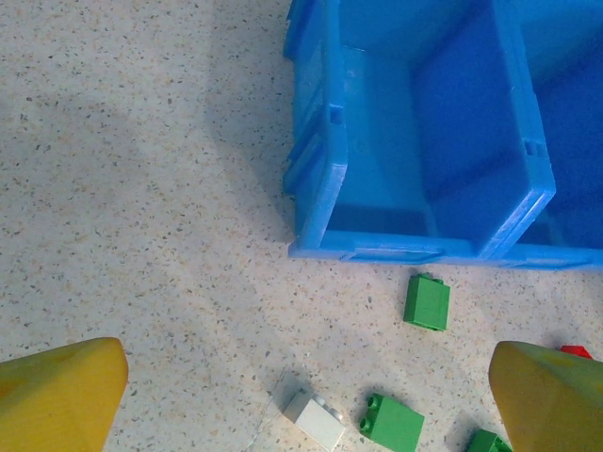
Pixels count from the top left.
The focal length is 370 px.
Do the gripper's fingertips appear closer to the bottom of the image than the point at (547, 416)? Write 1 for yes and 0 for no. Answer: 0
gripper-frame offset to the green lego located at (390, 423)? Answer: 6.2 centimeters right / 17.9 centimeters down / 10.6 centimeters forward
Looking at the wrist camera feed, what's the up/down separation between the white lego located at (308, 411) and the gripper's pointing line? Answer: 14.3 centimeters down
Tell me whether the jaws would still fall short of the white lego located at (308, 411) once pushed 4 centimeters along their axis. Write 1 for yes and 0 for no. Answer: 1
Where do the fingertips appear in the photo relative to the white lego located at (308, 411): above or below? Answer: above
